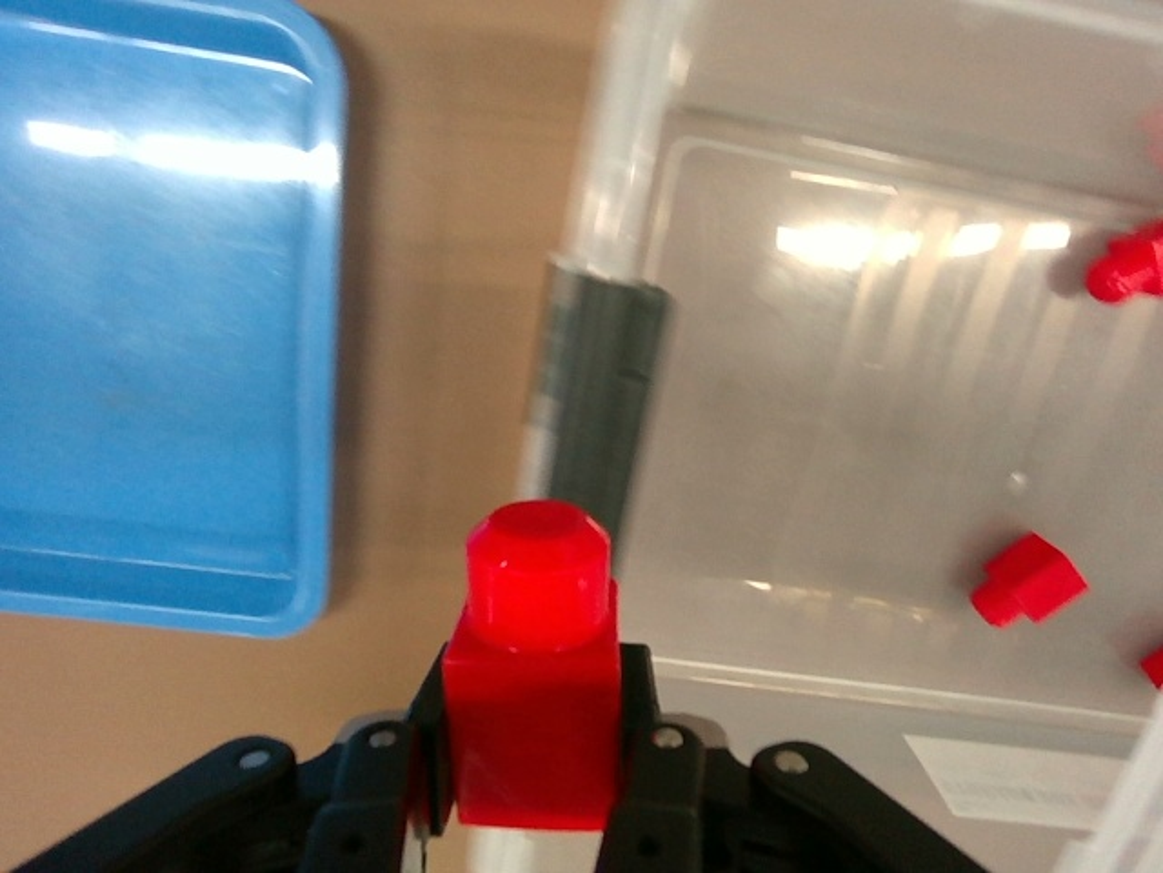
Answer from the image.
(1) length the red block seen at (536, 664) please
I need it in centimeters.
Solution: 6.0 cm
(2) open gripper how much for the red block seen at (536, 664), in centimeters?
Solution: 3.2 cm
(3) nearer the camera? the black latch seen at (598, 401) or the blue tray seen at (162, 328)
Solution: the black latch
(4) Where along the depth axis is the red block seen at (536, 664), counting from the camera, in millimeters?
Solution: 124 mm
